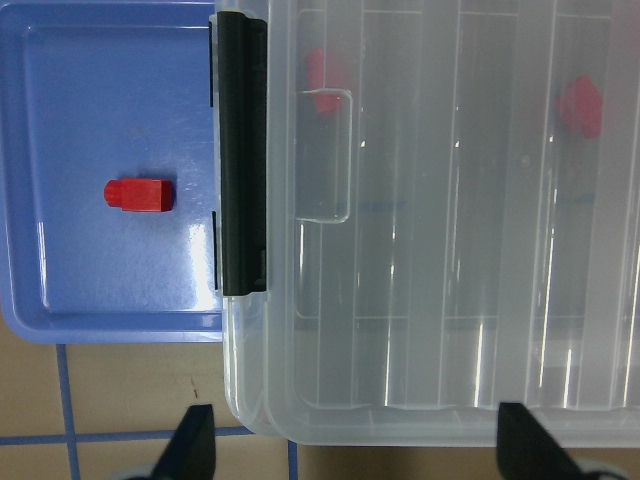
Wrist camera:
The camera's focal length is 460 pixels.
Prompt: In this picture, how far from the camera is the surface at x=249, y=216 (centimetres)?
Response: about 29.8 cm

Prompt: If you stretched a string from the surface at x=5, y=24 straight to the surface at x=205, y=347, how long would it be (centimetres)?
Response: about 35.9 cm

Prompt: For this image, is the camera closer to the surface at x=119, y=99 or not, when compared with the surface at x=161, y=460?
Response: no

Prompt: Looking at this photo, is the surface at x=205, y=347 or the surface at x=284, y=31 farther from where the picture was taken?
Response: the surface at x=205, y=347

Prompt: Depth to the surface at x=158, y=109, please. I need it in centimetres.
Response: about 45.0 cm

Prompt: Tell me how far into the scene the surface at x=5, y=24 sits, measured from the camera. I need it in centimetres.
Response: about 42.2 cm

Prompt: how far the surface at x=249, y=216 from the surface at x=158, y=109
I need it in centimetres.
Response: about 22.1 cm

